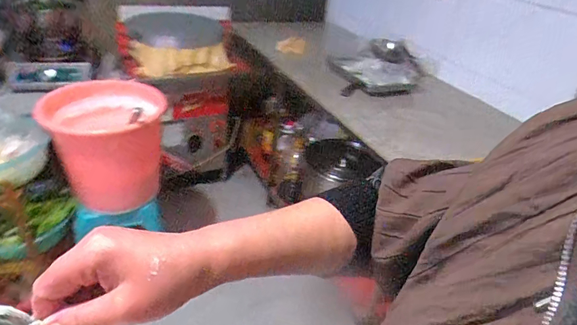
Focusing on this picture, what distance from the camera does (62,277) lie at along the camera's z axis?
0.257 m

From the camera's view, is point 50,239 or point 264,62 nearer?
point 50,239

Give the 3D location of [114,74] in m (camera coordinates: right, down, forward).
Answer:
(-0.763, -0.385, 1.663)

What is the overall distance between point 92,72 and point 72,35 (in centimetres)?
16.3

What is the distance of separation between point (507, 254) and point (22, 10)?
5.815ft

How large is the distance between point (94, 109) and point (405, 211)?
53.22 inches

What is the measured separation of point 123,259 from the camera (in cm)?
26.0

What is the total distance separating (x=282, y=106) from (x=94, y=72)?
2.824 feet

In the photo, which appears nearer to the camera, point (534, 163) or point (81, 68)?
point (534, 163)

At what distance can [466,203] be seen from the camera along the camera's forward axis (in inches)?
9.83

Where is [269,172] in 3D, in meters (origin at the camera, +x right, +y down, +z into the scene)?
(-0.110, 0.054, 2.150)

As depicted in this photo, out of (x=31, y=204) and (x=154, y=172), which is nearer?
(x=31, y=204)

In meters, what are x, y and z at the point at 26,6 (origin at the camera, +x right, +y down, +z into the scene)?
(-0.988, -0.587, 1.430)

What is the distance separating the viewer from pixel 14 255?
1.186 meters

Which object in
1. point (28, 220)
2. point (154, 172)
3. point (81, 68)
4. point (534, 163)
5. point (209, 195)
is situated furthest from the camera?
point (209, 195)

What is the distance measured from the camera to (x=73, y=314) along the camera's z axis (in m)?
0.257

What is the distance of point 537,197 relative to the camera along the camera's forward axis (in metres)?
0.219

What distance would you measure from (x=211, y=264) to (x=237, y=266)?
0.079ft

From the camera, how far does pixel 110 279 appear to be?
26.5cm

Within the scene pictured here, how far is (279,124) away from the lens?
1958 millimetres

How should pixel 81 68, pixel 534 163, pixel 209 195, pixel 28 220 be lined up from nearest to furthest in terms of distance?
1. pixel 534 163
2. pixel 28 220
3. pixel 81 68
4. pixel 209 195

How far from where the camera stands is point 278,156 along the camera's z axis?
2080 mm

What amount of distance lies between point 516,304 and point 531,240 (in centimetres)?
3.4
